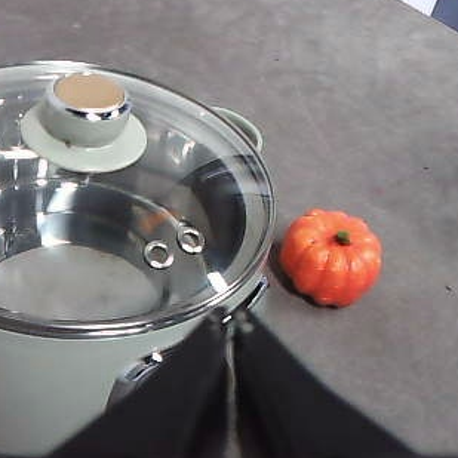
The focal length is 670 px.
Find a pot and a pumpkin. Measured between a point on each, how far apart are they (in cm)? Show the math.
Pot: at (12, 386), depth ≈ 33.9 cm
Pumpkin: at (332, 257), depth ≈ 52.9 cm
Offset across the image ≈ 19.5 cm
Depth offset = 52.9 - 33.9 = 19.0 cm
Straight-line distance = sqrt(offset across the image^2 + depth offset^2) = sqrt(19.5^2 + 19.0^2) = 27.2 cm
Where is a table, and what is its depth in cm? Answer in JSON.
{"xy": [440, 178], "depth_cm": 72.9}
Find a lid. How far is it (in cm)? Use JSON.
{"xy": [65, 200], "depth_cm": 49.7}
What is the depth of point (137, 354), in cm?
33.2
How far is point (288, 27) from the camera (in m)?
0.94
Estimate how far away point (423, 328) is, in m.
0.56
